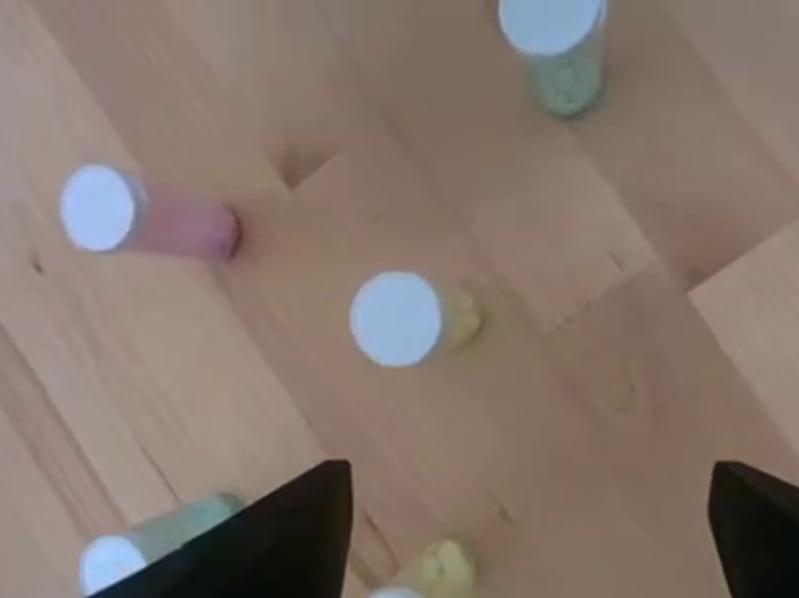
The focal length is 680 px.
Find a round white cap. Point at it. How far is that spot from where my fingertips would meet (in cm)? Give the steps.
Where the fingertips would meet: at (543, 489), depth ≈ 10.9 cm
Round white cap: at (394, 306), depth ≈ 18.5 cm
Ahead = object depth - fingertip depth = 18.5 - 10.9 = 7.6 cm
Right of the fingertips ≈ -3.3 cm
Down from the fingertips ≈ -3.7 cm
Straight-line distance = √(ahead² + right² + down²) = √(7.6² + (-3.3)² + (-3.7)²) = 9.1 cm
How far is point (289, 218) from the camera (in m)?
0.255
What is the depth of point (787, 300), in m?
0.219
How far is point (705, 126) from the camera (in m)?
0.220
